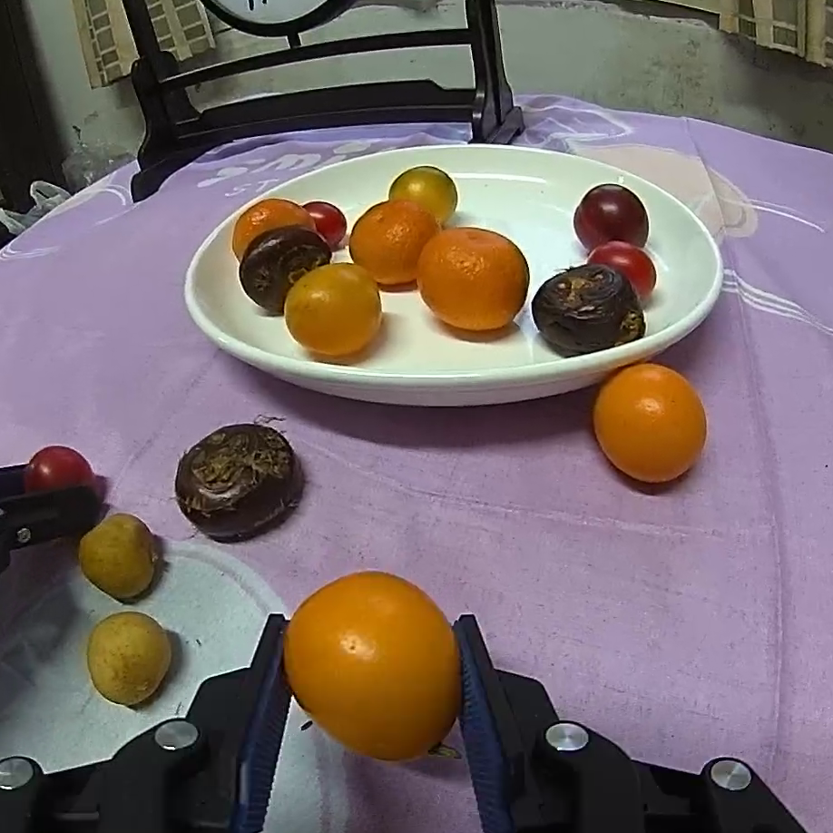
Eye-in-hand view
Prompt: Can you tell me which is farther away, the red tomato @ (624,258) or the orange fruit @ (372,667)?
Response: red tomato

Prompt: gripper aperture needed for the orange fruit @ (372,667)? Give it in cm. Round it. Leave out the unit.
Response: 4

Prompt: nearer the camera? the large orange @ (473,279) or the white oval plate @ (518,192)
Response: large orange

